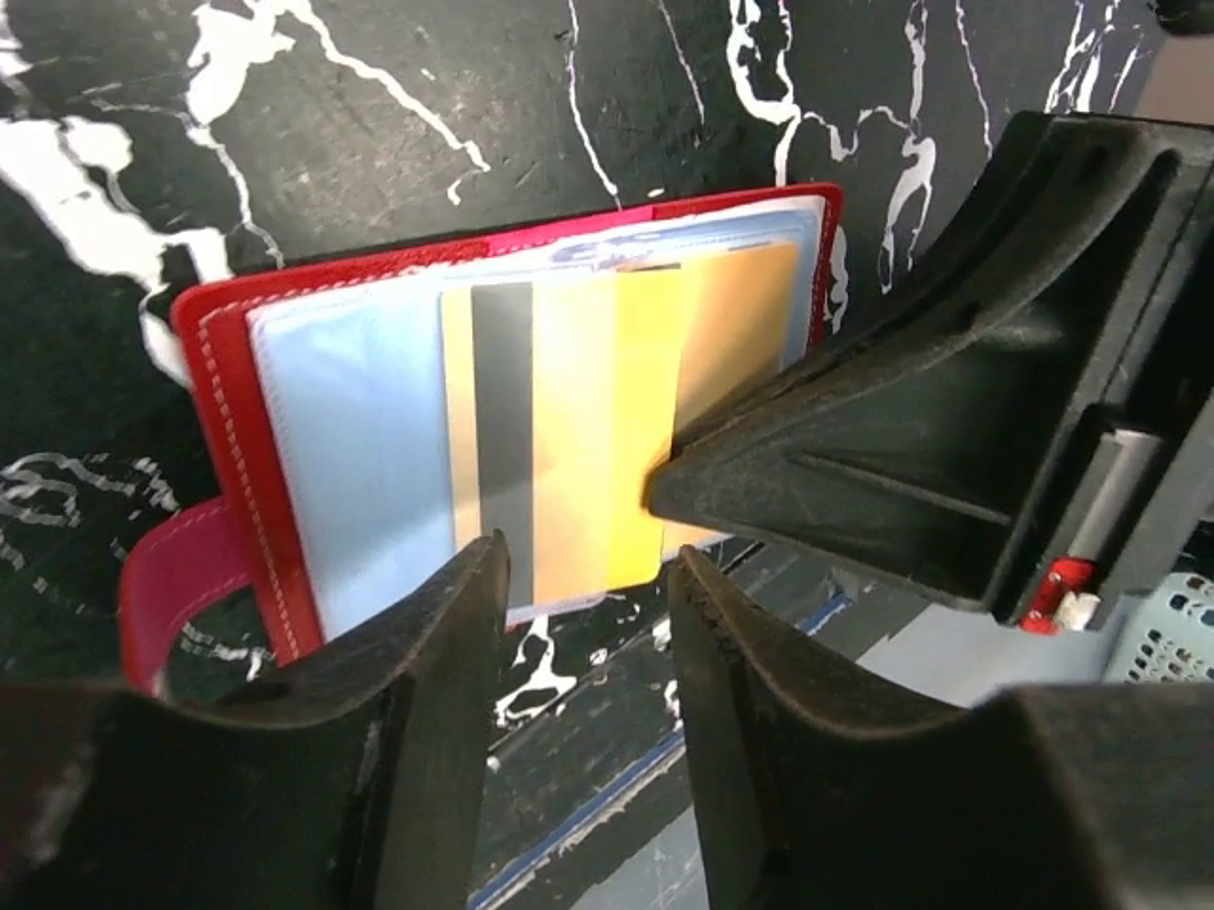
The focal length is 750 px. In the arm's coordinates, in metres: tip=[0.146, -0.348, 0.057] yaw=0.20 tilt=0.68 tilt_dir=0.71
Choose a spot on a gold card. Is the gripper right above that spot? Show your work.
Gold card: at (568, 455)
Going straight down, the gripper lands at: (509, 485)
Offset right in the picture ≈ 0.014 m
Offset up in the picture ≈ 0.004 m
Picture right, in the arm's axes = (cos(yaw), sin(yaw)) = (cos(0.20), sin(0.20)) = (0.980, 0.199)
Picture up, in the arm's axes = (-sin(yaw), cos(yaw)) = (-0.199, 0.980)
Move = offset right × picture right + offset up × picture up = 0.014 × (0.980, 0.199) + 0.004 × (-0.199, 0.980) = (0.013, 0.007) m
Target = tip + move = (0.146, -0.348) + (0.013, 0.007) = (0.159, -0.341) m
Length of the move = √(0.013² + 0.007²) = 0.015 m
Lined up (within 0.02 m)? 0.015 < 0.02, so yes
